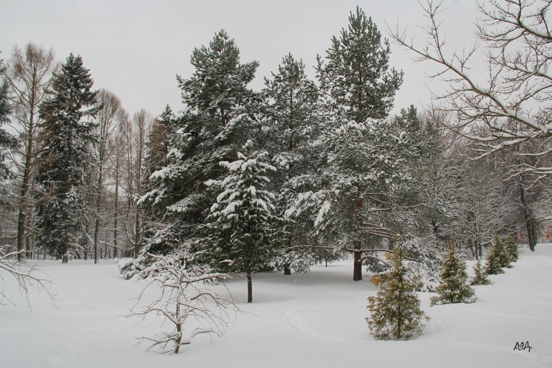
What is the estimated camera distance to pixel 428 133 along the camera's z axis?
56.3ft

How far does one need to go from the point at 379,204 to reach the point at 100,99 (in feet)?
74.7

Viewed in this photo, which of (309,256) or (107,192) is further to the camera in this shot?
(107,192)

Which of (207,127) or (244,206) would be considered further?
(207,127)

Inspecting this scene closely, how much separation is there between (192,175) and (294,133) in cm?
605

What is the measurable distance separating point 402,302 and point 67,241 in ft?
68.4

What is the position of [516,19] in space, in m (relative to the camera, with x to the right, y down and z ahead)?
(4.05, -2.77, 5.21)

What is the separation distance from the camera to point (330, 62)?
15602mm

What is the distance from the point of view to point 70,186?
1997cm

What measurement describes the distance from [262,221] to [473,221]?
18346mm

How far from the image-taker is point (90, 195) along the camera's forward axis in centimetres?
2394

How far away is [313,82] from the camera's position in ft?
58.7

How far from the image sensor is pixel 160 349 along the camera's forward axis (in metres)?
5.73

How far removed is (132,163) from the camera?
23578mm

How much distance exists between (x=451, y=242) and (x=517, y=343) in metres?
4.27

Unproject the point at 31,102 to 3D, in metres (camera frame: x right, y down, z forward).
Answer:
(-12.12, -4.06, 15.38)

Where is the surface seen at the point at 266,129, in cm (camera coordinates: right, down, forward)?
(-61, -334, 1894)

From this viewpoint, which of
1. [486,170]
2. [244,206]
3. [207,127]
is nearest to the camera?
[244,206]

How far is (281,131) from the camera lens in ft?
60.1

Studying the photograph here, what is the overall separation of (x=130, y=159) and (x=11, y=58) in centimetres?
945

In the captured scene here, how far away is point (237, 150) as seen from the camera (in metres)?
16.0

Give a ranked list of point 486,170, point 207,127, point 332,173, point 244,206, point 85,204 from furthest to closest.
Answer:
1. point 486,170
2. point 85,204
3. point 207,127
4. point 332,173
5. point 244,206
